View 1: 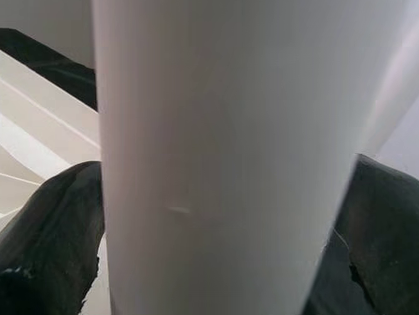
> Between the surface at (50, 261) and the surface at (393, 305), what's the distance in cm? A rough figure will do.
7
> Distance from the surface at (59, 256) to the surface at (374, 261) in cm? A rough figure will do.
7
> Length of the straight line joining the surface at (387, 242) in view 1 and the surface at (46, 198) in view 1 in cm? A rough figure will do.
7
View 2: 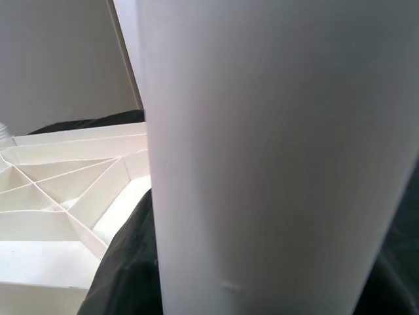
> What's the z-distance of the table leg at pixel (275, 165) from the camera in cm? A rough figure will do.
5
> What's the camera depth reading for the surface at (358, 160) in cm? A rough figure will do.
5
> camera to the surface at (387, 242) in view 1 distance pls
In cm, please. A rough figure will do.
7
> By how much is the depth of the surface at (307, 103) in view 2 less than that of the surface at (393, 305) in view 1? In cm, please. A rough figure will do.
3
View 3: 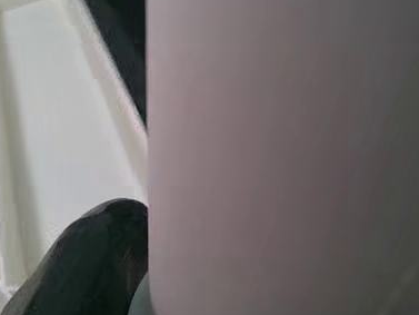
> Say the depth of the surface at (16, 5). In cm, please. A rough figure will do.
31
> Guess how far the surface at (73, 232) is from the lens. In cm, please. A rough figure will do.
7
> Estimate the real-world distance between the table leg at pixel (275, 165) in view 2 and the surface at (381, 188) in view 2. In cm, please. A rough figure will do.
2
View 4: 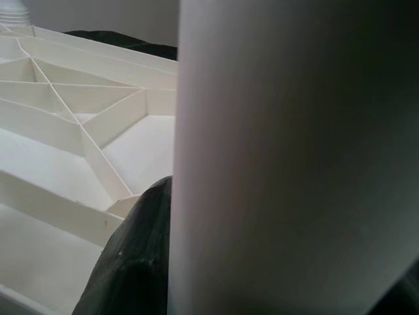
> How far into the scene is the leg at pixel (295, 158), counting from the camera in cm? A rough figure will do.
5
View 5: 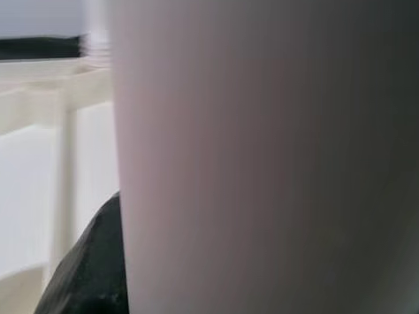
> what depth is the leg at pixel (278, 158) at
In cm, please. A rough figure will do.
5
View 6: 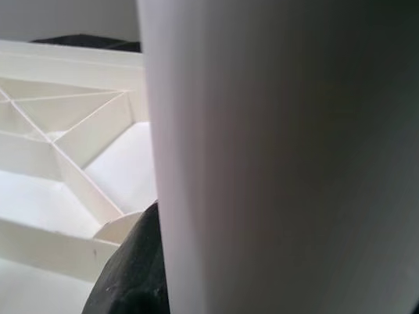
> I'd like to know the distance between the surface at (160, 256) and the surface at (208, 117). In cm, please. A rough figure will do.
3
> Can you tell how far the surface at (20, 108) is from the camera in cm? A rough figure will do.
25
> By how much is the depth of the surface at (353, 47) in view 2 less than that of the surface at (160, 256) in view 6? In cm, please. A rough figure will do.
2
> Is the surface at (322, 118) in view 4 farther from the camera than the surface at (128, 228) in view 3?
Nope.
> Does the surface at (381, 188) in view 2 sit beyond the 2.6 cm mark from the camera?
Yep.
